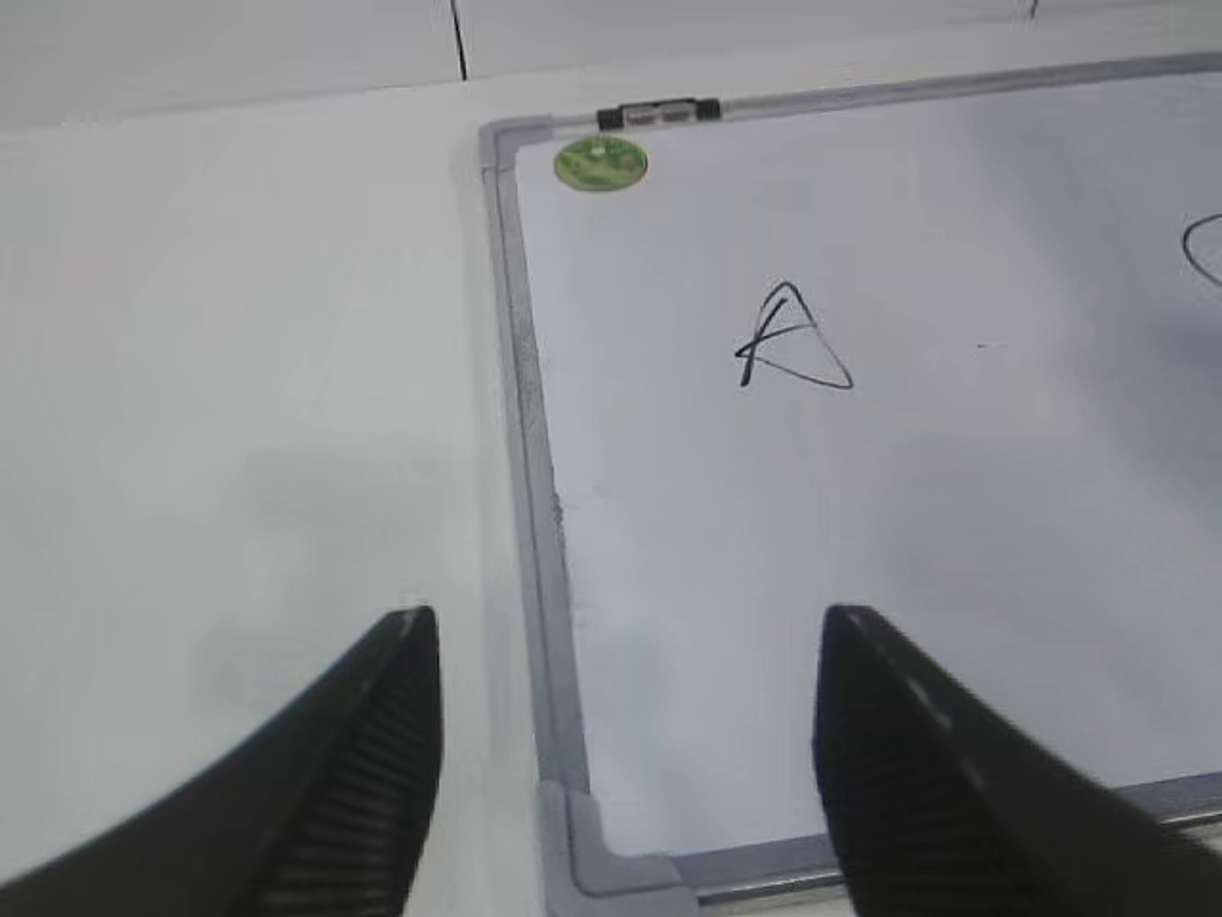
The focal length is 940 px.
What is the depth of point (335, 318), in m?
0.395
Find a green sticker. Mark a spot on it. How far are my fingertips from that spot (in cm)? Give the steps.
Where the fingertips would meet: at (628, 674), depth: about 12.0 cm
Green sticker: at (600, 165), depth: about 44.1 cm
Forward = object depth - fingertip depth = 44.1 - 12.0 = 32.1 cm
Right of the fingertips: about -0.7 cm
Down from the fingertips: about -15.5 cm
Total distance = sqrt(forward^2 + right^2 + down^2) = sqrt(32.1^2 + (-0.7)^2 + (-15.5)^2) = 35.7 cm
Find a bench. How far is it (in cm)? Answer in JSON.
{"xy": [228, 342], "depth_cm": 38.9}
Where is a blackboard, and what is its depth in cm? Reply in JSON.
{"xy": [526, 383], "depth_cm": 36.9}
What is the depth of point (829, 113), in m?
0.457
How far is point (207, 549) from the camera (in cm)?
33.4
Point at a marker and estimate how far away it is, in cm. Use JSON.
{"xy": [659, 117], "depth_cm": 46.0}
